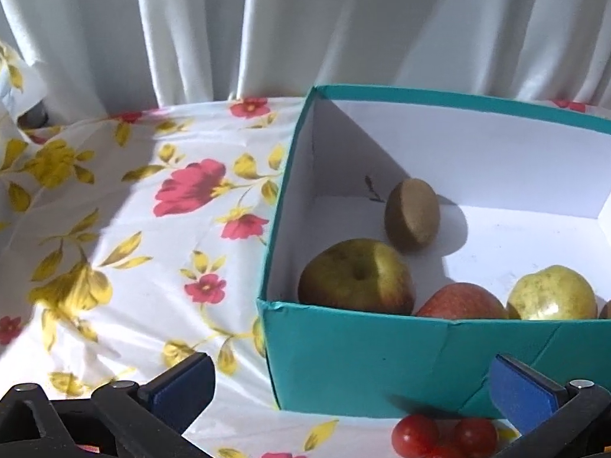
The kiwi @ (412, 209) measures 4.3 centimeters across.
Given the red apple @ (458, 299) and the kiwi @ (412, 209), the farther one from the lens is the kiwi.
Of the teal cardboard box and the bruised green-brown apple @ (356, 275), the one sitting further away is the teal cardboard box.
